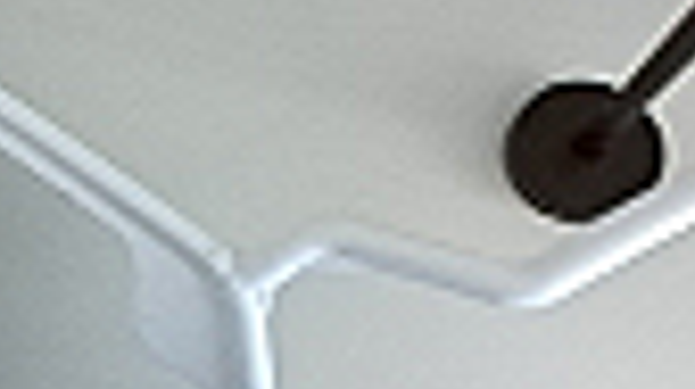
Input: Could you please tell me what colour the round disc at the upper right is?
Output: The disc is very dark, almost black.
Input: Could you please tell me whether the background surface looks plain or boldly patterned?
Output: Plain, with no bold pattern
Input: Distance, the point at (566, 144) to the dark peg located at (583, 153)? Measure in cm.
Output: 0.5 cm.
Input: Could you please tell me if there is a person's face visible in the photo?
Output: No, there is no face visible in the photo.
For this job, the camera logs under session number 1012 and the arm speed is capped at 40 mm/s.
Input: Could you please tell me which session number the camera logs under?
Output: Session 1012
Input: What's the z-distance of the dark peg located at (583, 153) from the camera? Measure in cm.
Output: 20.6 cm.
